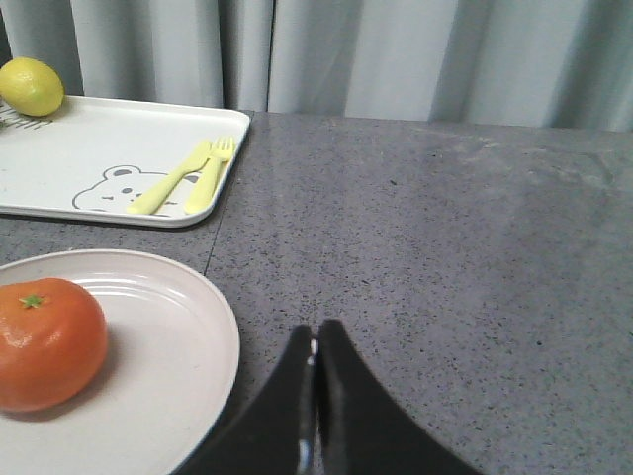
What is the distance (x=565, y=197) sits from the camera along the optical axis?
52.1 cm

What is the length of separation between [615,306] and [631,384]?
8.0cm

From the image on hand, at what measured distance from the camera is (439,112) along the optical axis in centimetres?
69.8

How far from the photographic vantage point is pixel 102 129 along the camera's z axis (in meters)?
0.574

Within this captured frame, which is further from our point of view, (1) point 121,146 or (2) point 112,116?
(2) point 112,116

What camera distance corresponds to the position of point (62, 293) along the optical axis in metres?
0.262

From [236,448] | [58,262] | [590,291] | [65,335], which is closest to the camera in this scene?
[236,448]

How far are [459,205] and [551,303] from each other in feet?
0.480

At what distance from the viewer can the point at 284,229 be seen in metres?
0.432

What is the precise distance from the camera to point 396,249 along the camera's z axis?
0.417 meters

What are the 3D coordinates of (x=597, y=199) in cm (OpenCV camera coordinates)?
(30.2, -2.8, 52.1)

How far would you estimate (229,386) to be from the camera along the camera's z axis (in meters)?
0.257

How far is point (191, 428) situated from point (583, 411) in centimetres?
22.6

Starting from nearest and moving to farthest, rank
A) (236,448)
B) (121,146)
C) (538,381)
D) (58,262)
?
(236,448) < (538,381) < (58,262) < (121,146)

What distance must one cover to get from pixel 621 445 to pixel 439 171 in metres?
0.335

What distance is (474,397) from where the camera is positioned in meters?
0.294

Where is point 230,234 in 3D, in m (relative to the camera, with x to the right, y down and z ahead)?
(-0.071, 0.007, 0.419)

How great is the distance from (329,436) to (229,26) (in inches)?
25.26

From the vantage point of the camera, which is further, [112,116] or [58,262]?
[112,116]

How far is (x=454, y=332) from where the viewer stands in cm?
33.9

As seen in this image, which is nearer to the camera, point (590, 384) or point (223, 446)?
point (223, 446)

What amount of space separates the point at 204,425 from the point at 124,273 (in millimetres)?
144

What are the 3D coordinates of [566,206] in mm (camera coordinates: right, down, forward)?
(259, -20, 504)
